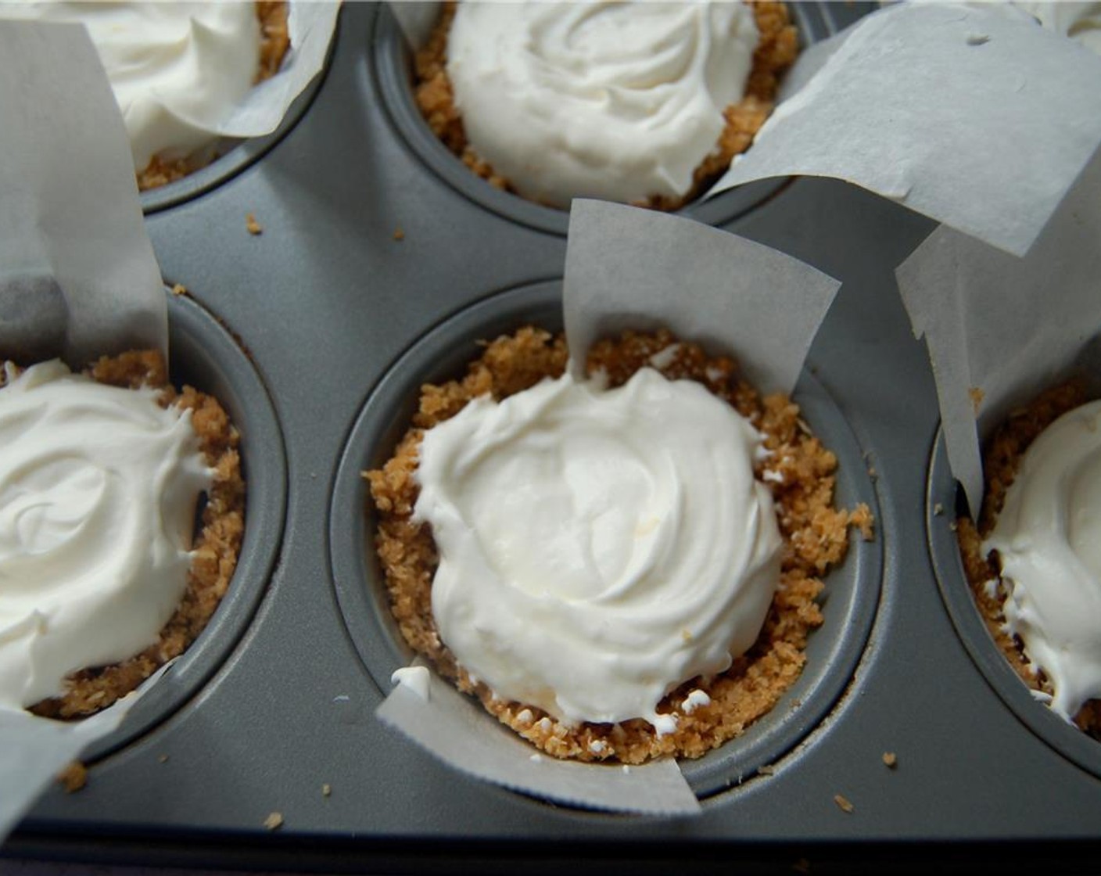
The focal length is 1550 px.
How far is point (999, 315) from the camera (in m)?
0.204
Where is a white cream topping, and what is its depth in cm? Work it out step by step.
Pixel: (599, 543)
Opposite edges: (414, 517), (777, 553)
Apparent size = sqrt((777 - 414)^2 + (553 - 517)^2) = 365 px
Actual size: about 4.8 cm
Distance = focal length * actual size / apparent size = 1550 * 4.8 / 365 = 20.4 cm
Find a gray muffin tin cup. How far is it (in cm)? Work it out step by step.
Pixel: (450, 365)
Opposite edges: (353, 431), (858, 647)
Apparent size = sqrt((858 - 353)^2 + (647 - 431)^2) = 549 px
Actual size: about 7.2 cm
Distance = focal length * actual size / apparent size = 1550 * 7.2 / 549 = 20.3 cm
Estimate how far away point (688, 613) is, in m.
0.196
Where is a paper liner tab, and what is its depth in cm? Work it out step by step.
Pixel: (523, 762)
Opposite edges: (380, 706), (697, 812)
Apparent size = sqrt((697 - 380)^2 + (812 - 706)^2) = 334 px
Actual size: about 4.0 cm
Distance = focal length * actual size / apparent size = 1550 * 4.0 / 334 = 18.6 cm
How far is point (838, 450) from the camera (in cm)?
21.0
